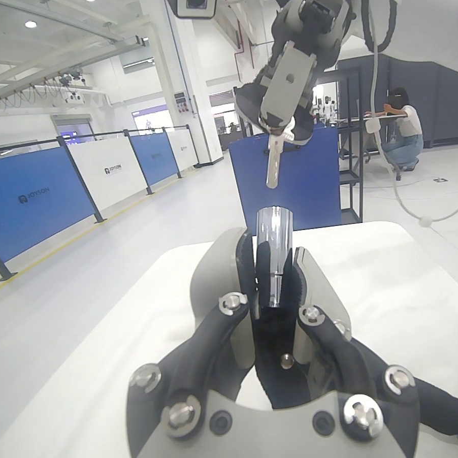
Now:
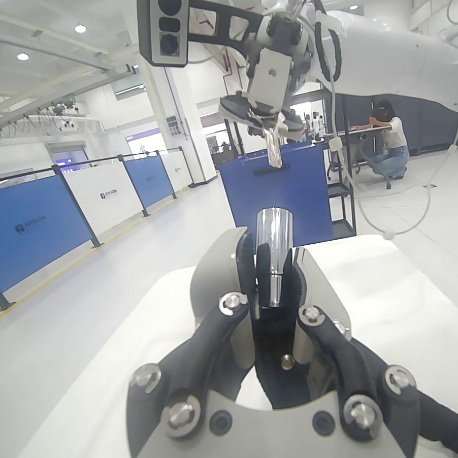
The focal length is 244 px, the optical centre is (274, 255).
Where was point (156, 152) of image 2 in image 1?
[162, 129]
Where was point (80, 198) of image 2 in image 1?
[84, 172]
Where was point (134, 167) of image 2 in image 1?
[140, 143]
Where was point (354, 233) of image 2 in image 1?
[361, 222]
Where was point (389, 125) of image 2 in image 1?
[405, 112]
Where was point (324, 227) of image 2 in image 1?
[333, 214]
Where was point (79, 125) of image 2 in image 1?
[85, 98]
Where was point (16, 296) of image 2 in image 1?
[18, 267]
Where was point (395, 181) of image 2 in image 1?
[405, 172]
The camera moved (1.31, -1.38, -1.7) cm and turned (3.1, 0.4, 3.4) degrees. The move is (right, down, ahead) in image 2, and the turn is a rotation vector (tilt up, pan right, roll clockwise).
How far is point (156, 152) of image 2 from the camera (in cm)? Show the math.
Match in image 1: (162, 129)
Lens distortion: small
With the camera's turn undone = (162, 129) rotated by (-3.1, -0.4, -3.4) degrees = (156, 152)
Disparity in x = 156 - 156 = 0 px, too small to triangulate
Estimated depth: about 490.9 cm
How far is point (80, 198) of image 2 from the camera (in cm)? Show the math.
Match in image 1: (84, 172)
Lens distortion: too large to triangulate
Estimated depth: about 292.4 cm
